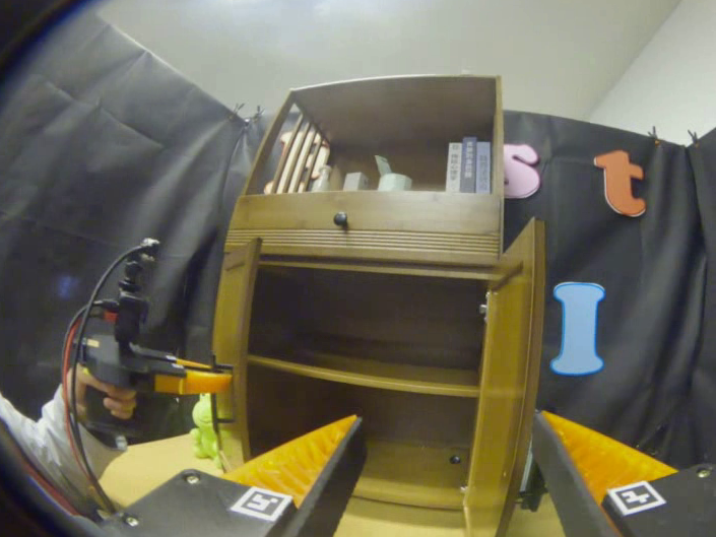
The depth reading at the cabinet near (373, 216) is 56.8 centimeters.
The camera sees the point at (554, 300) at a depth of 76.6 centimeters.
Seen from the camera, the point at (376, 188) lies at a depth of 98.3 centimeters.
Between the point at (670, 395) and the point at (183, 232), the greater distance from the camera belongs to the point at (183, 232).
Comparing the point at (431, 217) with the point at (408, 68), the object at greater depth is the point at (408, 68).
